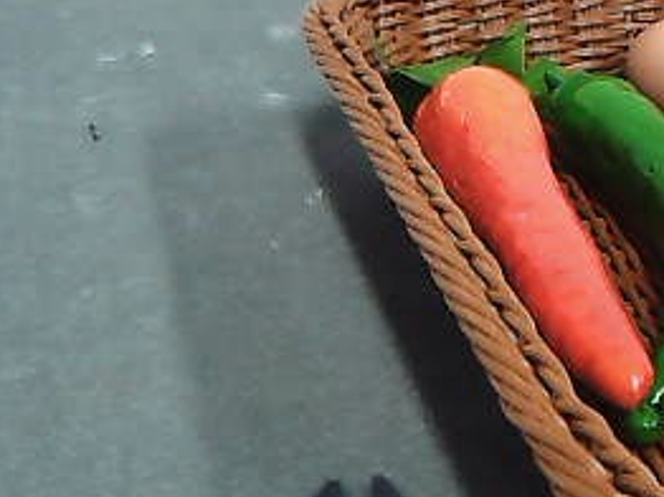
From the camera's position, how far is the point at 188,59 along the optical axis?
540mm

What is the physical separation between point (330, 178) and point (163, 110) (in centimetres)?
9.6

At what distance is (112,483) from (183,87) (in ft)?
0.82

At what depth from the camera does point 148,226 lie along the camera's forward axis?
41.3 centimetres

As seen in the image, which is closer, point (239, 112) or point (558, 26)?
point (558, 26)

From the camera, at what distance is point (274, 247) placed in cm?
39.8

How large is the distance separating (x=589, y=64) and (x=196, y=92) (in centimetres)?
17.1

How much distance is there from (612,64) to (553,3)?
0.04 meters

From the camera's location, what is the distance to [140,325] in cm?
36.4

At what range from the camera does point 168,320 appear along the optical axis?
14.34 inches

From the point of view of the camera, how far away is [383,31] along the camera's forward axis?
429 mm

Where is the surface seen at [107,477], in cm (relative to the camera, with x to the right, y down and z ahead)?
(-5.9, 6.1, 30.6)

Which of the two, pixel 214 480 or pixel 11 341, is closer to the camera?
pixel 214 480

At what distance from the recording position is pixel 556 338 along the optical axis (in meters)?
0.29

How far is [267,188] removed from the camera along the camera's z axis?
434mm

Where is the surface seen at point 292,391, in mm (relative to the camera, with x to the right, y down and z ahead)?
(-11, 41, 333)
